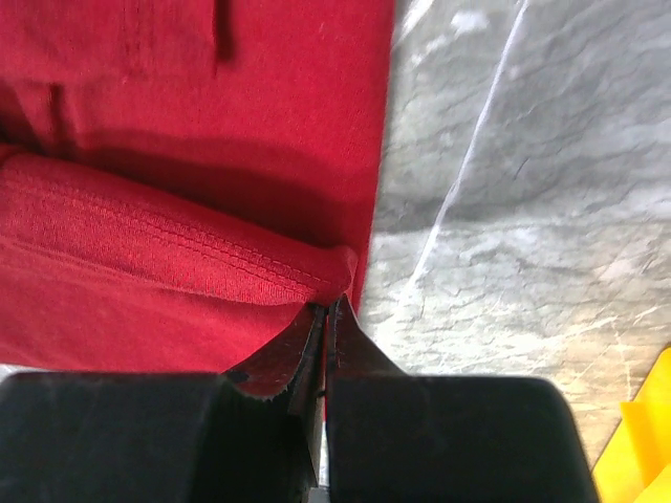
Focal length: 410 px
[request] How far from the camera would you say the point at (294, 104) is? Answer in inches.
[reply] 4.9 inches
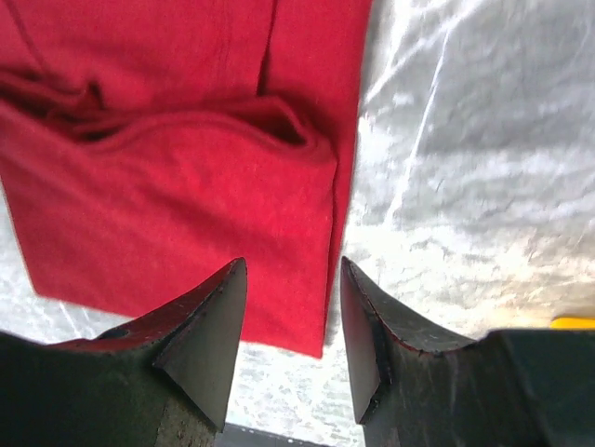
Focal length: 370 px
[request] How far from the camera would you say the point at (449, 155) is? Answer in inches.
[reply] 6.8 inches
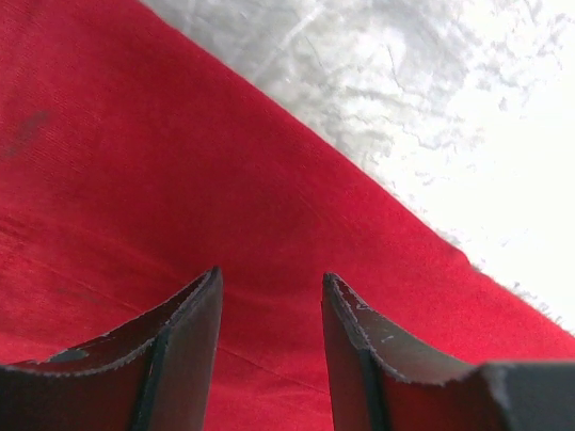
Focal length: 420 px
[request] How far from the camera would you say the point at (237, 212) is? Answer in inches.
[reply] 5.8 inches
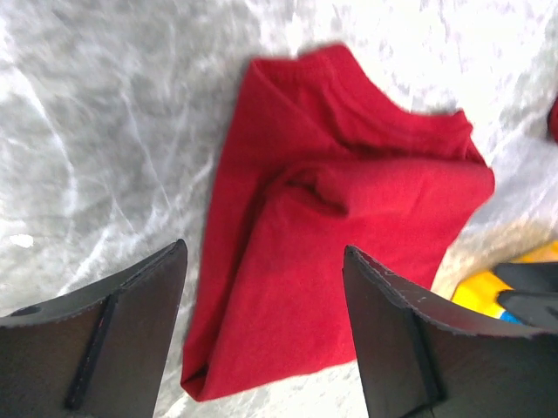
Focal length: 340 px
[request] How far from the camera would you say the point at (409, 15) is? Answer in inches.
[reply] 8.7 inches
